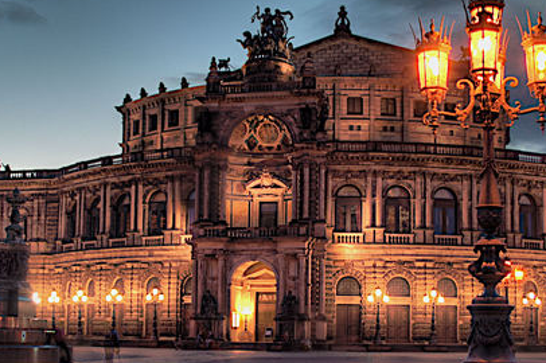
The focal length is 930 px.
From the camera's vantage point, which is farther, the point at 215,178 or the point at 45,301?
the point at 45,301

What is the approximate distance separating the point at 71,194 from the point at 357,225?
24.1m

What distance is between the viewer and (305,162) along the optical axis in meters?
61.5

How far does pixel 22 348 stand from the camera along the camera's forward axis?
24.6m

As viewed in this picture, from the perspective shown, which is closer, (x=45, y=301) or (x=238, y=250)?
(x=238, y=250)

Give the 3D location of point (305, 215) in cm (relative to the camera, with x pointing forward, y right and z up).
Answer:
(6115, 217, -226)

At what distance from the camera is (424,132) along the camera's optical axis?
7253cm

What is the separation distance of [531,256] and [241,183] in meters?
21.5

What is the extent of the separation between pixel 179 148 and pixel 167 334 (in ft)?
43.8

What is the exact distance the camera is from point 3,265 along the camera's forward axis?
25801mm

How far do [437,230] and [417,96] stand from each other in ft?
40.1

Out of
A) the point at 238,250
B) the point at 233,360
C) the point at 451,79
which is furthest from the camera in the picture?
the point at 451,79

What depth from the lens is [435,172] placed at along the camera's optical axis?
6577 cm

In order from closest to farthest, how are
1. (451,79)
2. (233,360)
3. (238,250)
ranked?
(233,360)
(238,250)
(451,79)

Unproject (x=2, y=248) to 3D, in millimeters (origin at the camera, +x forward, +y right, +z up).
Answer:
(25618, -7489, -1841)

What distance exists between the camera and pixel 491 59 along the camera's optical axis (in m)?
14.0

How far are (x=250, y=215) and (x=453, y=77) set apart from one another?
21066 mm

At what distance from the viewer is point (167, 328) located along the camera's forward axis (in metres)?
65.7

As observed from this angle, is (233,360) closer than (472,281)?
Yes

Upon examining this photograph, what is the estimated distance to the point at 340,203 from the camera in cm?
6568

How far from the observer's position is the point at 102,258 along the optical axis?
230 ft

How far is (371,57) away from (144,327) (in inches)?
1085

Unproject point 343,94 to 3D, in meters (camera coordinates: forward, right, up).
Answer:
(72.65, 5.50, 6.74)
